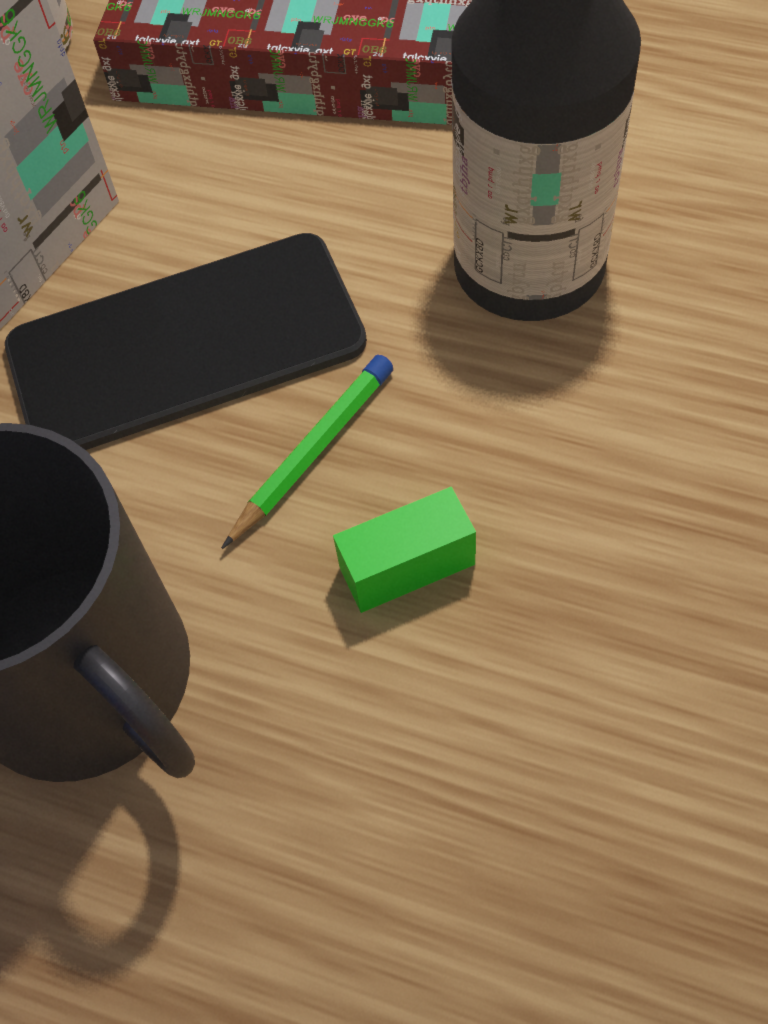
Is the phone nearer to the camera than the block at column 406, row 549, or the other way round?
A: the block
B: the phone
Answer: A
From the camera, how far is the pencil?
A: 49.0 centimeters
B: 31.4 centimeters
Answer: A
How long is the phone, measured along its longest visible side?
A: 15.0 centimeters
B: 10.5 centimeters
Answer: A
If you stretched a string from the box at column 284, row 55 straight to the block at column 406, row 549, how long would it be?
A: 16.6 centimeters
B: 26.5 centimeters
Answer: B
